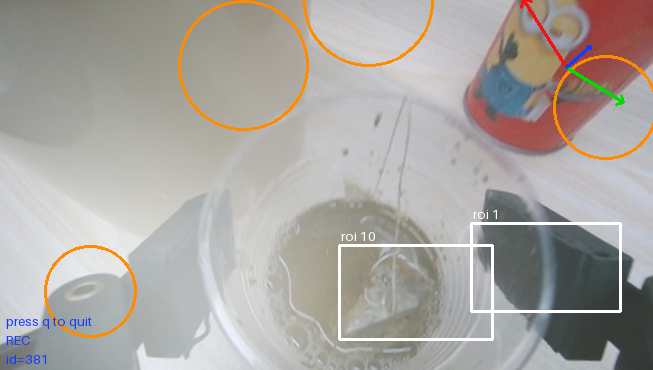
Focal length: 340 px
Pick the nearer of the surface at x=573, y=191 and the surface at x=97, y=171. surface at x=97, y=171
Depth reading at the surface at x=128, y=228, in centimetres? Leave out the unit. 15.9
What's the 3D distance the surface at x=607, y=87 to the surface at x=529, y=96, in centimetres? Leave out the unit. 3.0
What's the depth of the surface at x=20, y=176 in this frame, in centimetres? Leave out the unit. 17.8
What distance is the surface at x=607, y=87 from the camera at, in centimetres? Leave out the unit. 14.8
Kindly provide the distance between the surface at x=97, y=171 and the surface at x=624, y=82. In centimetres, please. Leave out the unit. 21.6
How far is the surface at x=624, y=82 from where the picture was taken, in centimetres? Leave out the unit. 14.8
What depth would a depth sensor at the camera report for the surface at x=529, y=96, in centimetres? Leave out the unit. 16.3
